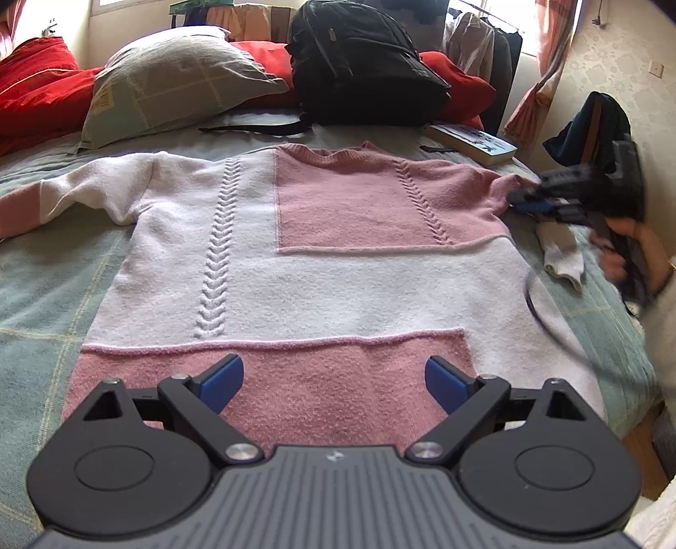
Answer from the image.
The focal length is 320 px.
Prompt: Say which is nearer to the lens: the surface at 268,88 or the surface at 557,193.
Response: The surface at 557,193.

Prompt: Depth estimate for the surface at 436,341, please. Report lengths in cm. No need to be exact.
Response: 23 cm.

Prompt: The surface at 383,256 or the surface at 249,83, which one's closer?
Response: The surface at 383,256.

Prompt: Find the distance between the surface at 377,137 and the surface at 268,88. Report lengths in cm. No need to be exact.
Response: 25 cm.

